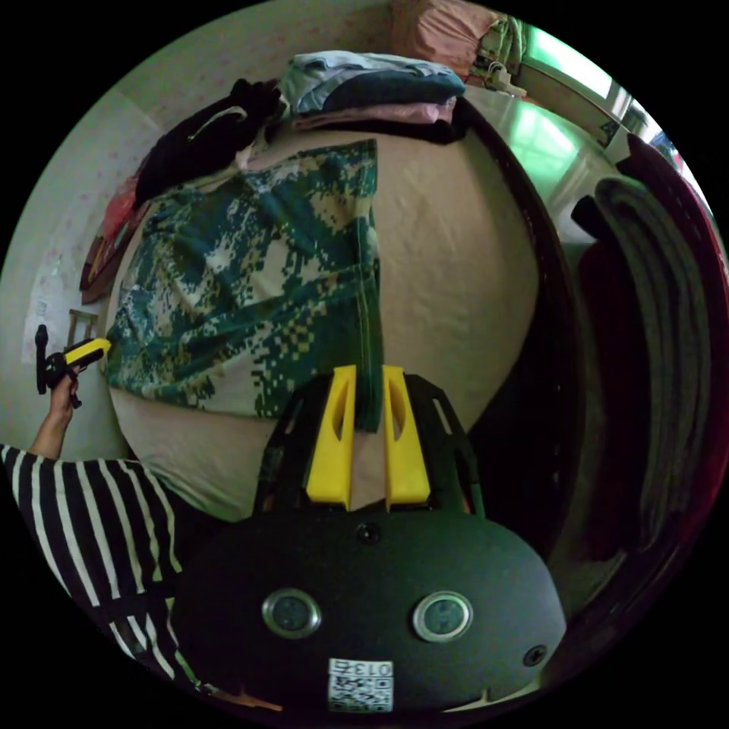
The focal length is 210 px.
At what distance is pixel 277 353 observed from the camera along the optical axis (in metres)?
0.22

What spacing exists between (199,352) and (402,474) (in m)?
0.29

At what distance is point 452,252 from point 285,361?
0.702 ft

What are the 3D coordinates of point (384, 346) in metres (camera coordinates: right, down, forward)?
(0.016, -0.025, 0.206)

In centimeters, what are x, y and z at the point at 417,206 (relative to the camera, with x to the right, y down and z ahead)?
(5.8, -19.6, 20.4)

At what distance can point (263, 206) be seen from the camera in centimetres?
23.0

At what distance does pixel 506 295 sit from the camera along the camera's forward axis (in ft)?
0.62

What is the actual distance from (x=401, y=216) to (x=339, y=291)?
119mm

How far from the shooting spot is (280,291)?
220mm

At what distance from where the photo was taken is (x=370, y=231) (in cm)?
20.3

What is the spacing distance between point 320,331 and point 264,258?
0.13m

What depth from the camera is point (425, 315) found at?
20.1 cm

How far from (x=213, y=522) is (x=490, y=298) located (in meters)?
0.50

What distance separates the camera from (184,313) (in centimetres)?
23.8

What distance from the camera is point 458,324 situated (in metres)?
0.20

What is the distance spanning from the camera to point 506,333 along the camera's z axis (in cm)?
19.1

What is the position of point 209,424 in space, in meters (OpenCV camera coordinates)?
(-0.211, 0.070, 0.233)

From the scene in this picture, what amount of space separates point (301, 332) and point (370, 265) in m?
0.10
